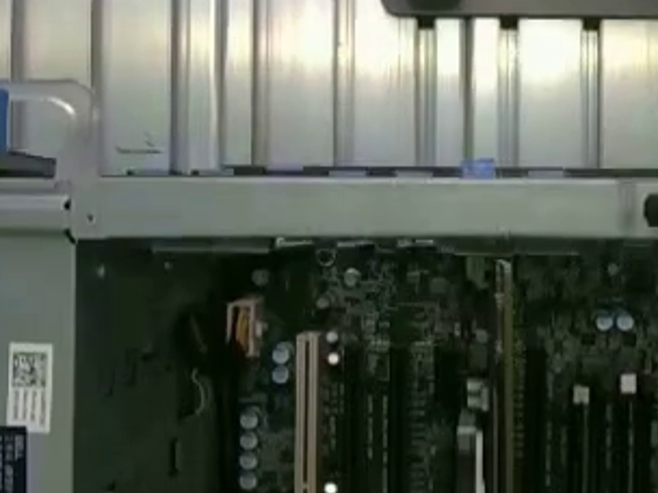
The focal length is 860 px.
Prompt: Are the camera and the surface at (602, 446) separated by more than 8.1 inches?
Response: Yep

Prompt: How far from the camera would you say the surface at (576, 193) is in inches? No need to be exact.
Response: 9 inches

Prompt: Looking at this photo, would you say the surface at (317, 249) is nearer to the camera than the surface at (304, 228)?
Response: Nope

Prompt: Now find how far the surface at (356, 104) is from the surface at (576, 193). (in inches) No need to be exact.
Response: 8 inches

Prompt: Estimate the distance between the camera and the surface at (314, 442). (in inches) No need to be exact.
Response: 15 inches

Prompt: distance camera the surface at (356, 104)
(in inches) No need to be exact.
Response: 16 inches

